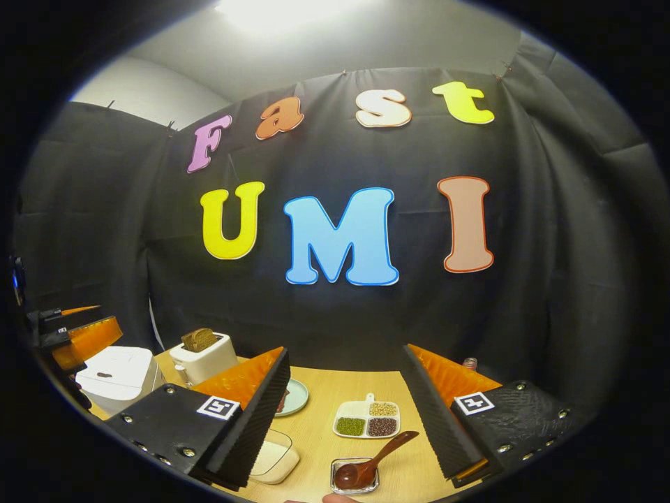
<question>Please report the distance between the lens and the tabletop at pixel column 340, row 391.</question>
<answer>553 mm.</answer>
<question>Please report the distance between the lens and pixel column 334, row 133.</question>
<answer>673 mm.</answer>
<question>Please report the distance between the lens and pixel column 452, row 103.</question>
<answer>538 mm.</answer>
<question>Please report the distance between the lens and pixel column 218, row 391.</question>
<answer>76 mm.</answer>
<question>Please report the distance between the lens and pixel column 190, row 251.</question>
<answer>810 mm.</answer>
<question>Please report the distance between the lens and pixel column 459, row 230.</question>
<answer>552 mm.</answer>
